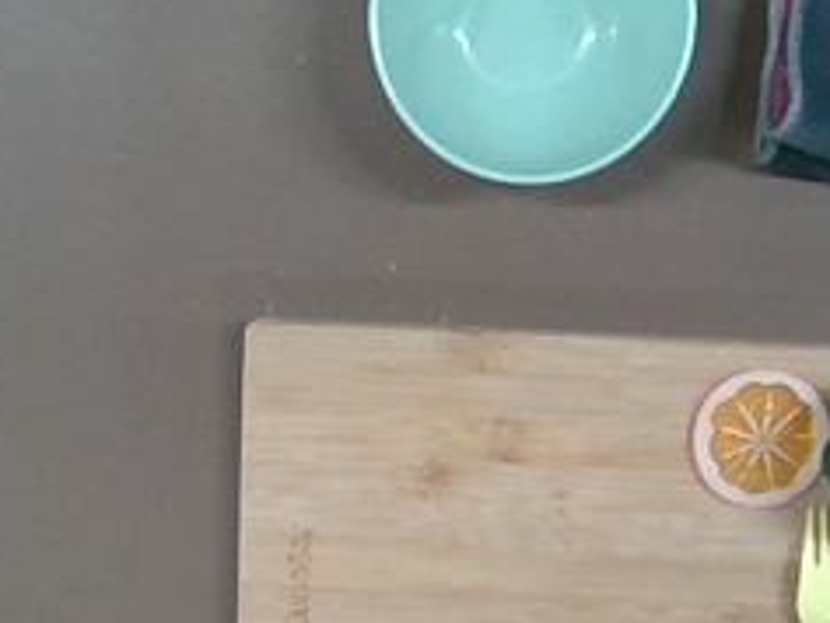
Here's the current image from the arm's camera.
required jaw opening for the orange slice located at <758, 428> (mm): 54
